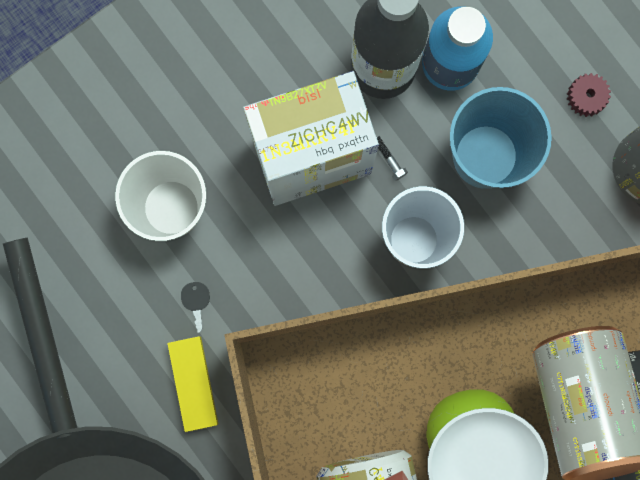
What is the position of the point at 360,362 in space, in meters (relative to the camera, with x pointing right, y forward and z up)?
(0.036, 1.191, -0.109)

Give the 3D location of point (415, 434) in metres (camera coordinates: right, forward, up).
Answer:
(0.084, 1.184, -0.172)

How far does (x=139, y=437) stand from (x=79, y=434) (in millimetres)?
52

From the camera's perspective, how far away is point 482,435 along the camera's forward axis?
1101mm

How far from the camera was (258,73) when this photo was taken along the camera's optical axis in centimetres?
121.9

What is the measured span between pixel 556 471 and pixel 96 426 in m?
0.408

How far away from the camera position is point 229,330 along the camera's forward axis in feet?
3.924

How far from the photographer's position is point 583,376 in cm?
103.9

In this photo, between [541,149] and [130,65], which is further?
[130,65]

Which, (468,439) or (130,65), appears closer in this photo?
(468,439)

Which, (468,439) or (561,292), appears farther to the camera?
(561,292)

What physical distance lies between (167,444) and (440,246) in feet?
0.976

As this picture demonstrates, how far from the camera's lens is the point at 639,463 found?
1.029 metres

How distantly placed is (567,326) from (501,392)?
0.273 feet

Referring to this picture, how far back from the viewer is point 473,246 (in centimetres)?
120.4

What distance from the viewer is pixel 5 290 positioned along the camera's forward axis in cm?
119.9

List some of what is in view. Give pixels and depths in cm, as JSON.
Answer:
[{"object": "cup", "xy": [160, 195], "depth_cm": 120.4}]

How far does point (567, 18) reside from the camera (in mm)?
1225
